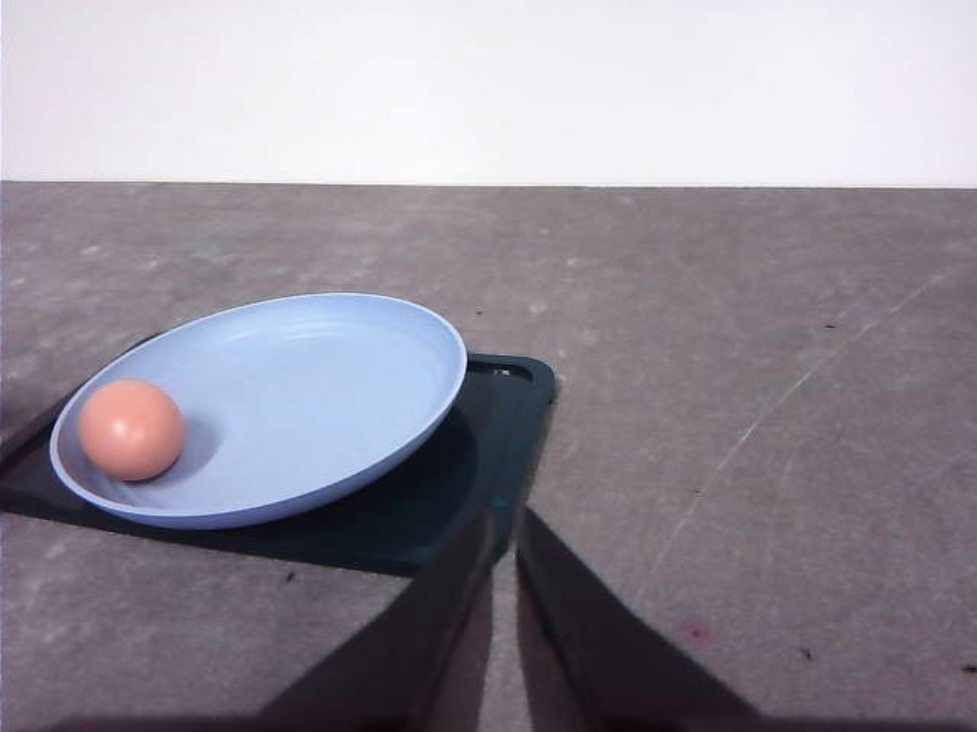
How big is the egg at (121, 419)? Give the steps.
True size ≈ 5.0 cm
Edge pixels: (94, 392), (168, 466)
Size in the image = √((168 − 94)² + (466 − 392)²) = 105 px
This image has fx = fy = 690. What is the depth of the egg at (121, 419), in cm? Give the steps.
Depth = focal length × true size ÷ size in the image = 690 × 5.0 ÷ 105 = 32.9 cm
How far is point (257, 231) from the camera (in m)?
0.64
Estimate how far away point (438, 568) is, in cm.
9.8
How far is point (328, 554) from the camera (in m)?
0.28
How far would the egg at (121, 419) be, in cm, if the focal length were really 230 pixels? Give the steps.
Depth = focal length × true size ÷ size in the image = 230 × 5.0 ÷ 105 = 11.0 cm
